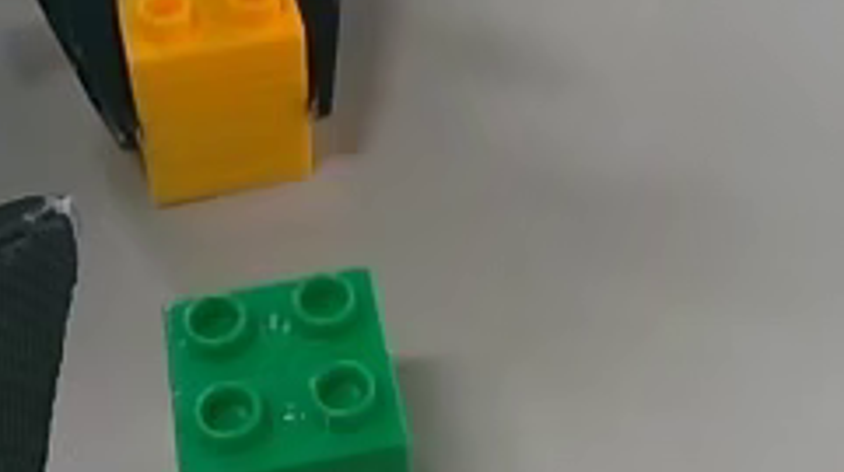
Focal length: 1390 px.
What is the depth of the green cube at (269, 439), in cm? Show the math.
Real size ≈ 3.1 cm
Endpoints: (175, 458), (406, 412)
Size in the image = √((406 − 175)² + (458 − 412)²) = 236 px
Distance = focal length × real size / size in the image = 1390 × 3.1 / 236 = 18.3 cm
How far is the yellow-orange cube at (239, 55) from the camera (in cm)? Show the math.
Real size ≈ 3.1 cm
Endpoints: (127, 75), (306, 44)
Size in the image = √((306 − 127)² + (75 − 44)²) = 182 px
Distance = focal length × real size / size in the image = 1390 × 3.1 / 182 = 23.7 cm
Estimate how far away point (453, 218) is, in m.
0.250
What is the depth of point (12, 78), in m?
0.280
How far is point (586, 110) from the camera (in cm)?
26.7
